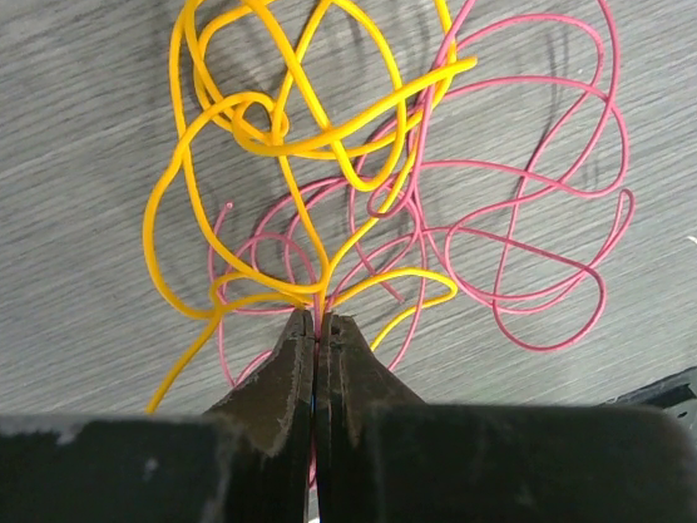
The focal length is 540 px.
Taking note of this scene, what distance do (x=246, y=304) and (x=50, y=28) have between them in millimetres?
87

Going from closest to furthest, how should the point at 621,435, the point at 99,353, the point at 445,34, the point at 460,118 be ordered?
1. the point at 621,435
2. the point at 445,34
3. the point at 460,118
4. the point at 99,353

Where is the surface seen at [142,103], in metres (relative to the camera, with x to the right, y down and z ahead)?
(-0.045, -0.034, 0.116)

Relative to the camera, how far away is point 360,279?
17.0cm

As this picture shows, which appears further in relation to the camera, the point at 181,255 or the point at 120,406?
the point at 120,406

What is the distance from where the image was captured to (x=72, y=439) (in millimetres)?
32

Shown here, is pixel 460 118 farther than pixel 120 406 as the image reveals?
No

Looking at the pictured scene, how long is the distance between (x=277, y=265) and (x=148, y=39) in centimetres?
7.1

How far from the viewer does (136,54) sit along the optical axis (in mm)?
109

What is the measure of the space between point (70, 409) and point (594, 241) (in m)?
0.186

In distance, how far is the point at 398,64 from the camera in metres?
0.126

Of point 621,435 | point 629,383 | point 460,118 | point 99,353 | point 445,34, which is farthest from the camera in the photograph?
point 629,383

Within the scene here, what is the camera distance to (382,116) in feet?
0.438

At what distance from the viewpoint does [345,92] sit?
0.127 metres

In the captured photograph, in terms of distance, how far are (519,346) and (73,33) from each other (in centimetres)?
19.0

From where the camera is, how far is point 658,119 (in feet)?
0.525

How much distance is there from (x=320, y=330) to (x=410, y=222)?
0.052 metres

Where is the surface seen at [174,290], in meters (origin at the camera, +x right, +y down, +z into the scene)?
(-0.050, 0.008, 0.154)

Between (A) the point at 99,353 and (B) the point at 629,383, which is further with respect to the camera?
(B) the point at 629,383

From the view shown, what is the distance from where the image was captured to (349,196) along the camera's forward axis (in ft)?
0.485

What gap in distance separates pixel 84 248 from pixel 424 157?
9.2 cm

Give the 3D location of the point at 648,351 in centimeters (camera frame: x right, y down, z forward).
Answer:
(14.1, 4.2, 25.7)

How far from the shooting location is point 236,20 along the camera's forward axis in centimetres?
11.0
